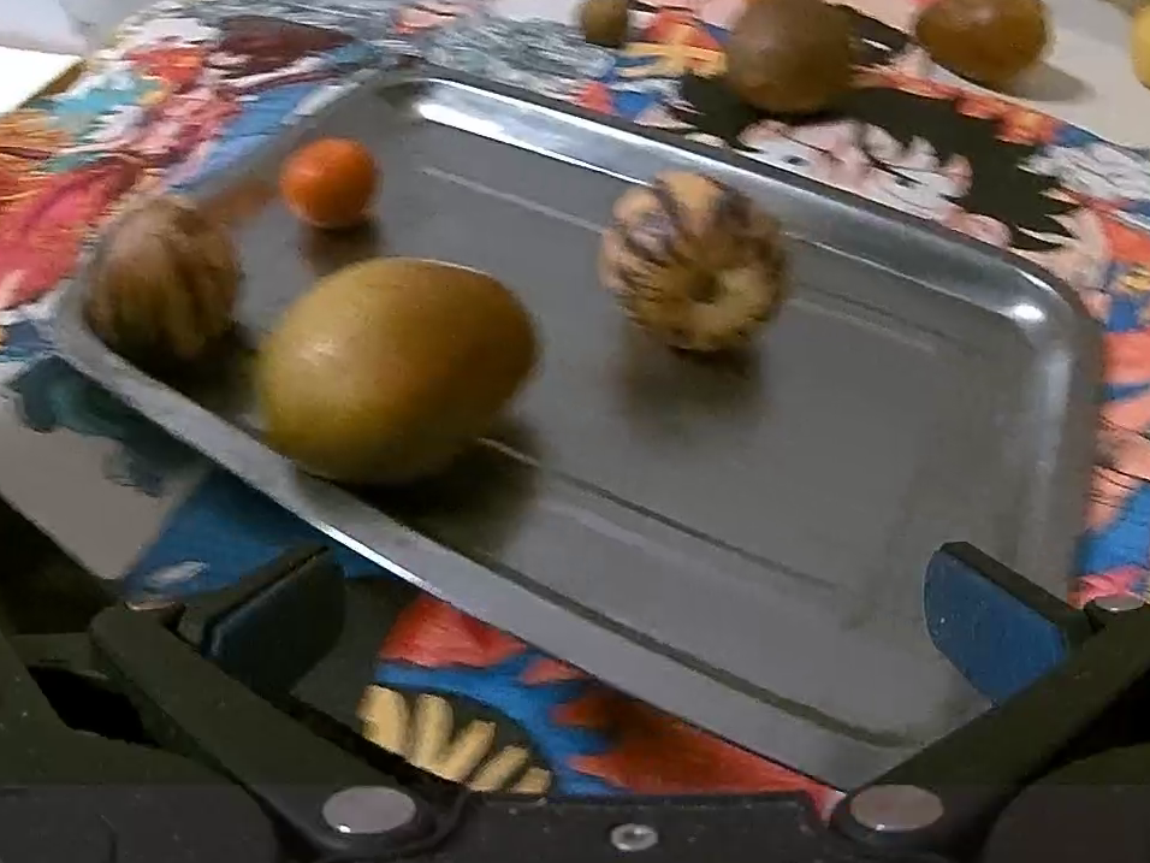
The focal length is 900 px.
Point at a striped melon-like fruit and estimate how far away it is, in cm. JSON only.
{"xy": [694, 261], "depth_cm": 24.2}
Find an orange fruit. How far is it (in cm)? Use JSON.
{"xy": [326, 179], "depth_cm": 28.9}
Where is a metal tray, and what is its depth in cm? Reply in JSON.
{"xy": [721, 533], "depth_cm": 22.2}
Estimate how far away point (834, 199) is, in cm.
31.5
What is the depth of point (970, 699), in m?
0.183
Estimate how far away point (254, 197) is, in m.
0.309
